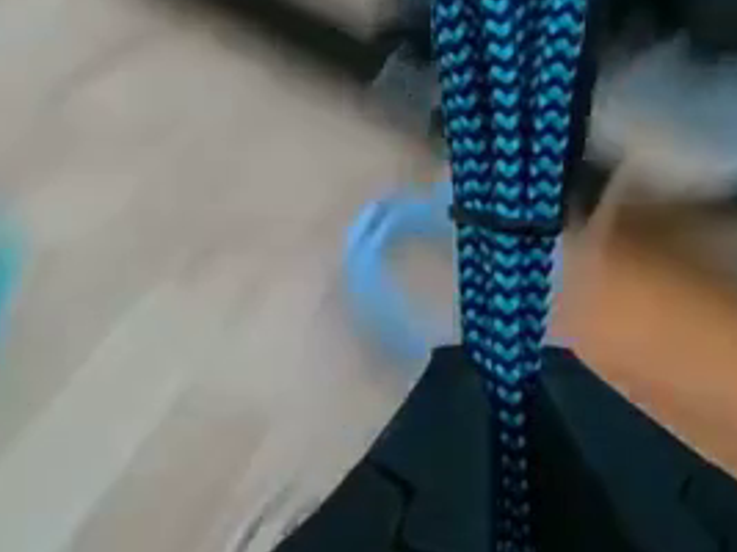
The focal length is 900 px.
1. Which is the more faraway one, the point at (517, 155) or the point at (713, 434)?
The point at (713, 434).
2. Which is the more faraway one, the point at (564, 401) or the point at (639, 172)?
The point at (639, 172).
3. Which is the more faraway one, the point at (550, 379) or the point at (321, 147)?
The point at (321, 147).
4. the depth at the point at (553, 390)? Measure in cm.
9.2cm.
